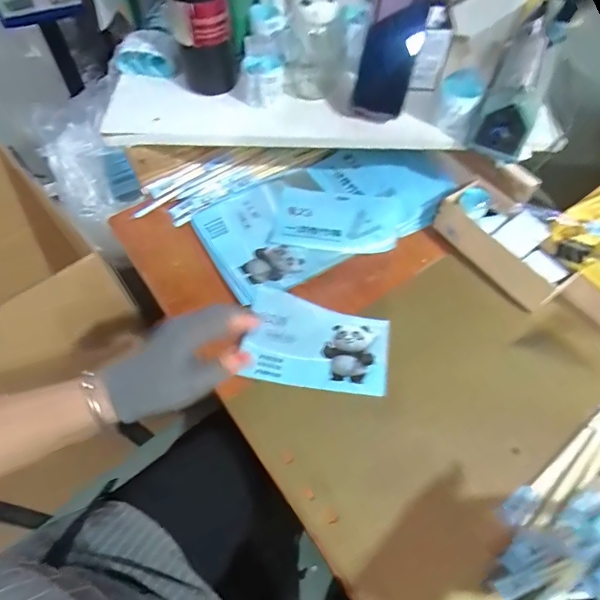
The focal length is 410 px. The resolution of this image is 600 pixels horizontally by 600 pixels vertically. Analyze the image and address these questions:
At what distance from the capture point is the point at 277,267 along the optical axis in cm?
61.7

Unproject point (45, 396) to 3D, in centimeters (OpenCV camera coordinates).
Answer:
(-21.3, 8.1, 34.4)

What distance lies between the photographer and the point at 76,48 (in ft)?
5.156

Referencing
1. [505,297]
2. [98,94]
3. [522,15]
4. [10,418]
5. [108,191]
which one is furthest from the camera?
[98,94]

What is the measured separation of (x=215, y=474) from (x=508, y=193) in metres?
0.601

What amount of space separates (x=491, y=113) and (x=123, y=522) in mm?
699

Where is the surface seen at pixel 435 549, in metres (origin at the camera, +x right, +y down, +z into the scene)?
(0.146, 0.270, 0.424)

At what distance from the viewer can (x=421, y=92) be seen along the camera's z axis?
66.1cm

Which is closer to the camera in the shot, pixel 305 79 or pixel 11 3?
pixel 305 79

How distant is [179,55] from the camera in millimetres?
666

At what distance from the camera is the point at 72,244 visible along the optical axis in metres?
0.760

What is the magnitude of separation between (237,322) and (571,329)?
1.627 ft

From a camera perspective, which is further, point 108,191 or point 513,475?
point 108,191

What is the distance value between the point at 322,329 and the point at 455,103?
0.375 metres

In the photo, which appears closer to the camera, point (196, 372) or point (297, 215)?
point (196, 372)

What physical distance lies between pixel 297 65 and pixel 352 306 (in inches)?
16.42

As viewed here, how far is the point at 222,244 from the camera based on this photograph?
2.107ft

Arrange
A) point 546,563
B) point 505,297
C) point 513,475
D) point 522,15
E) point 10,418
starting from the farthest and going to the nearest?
point 522,15
point 505,297
point 513,475
point 546,563
point 10,418

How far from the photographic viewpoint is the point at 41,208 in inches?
27.21

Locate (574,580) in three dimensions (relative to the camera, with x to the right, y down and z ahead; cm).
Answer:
(28.2, 29.0, 40.0)

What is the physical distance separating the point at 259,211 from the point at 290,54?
0.868 ft

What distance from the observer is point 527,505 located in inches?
17.64

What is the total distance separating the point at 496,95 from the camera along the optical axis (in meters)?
0.568
